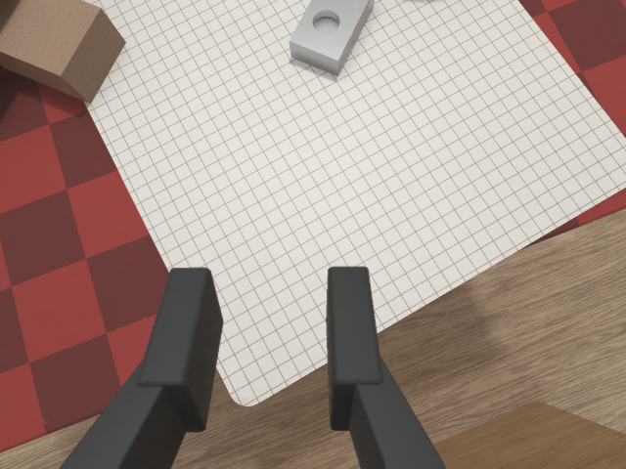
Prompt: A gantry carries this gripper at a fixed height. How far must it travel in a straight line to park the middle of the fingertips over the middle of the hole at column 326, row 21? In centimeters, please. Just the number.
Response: 18.9

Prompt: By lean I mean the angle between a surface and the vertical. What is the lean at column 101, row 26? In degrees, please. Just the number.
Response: 0

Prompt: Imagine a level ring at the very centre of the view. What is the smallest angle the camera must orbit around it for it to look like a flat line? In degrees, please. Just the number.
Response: 79

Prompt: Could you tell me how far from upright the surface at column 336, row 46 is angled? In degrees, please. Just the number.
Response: 90

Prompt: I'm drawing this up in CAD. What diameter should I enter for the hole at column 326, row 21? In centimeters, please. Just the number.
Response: 1.8

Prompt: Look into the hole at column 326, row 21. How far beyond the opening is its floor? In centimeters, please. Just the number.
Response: 0.6

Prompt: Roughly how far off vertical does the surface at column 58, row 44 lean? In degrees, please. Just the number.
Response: 90

